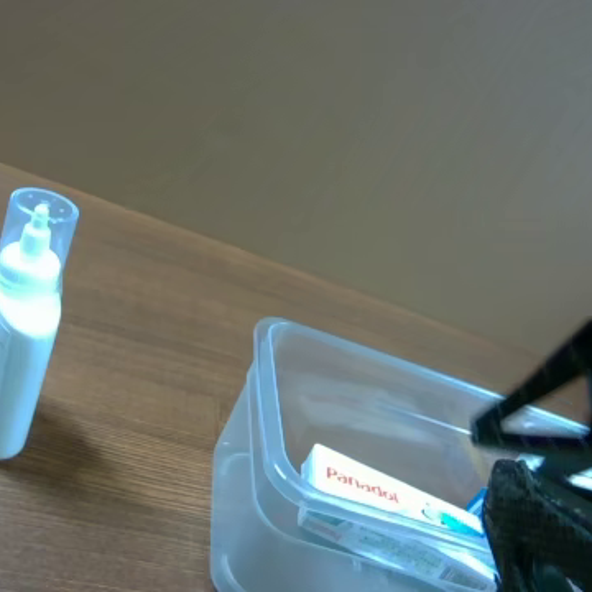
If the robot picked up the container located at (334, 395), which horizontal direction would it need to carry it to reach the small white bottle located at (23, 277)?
left
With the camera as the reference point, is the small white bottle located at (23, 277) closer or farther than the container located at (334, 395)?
closer
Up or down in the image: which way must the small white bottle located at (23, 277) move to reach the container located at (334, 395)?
down
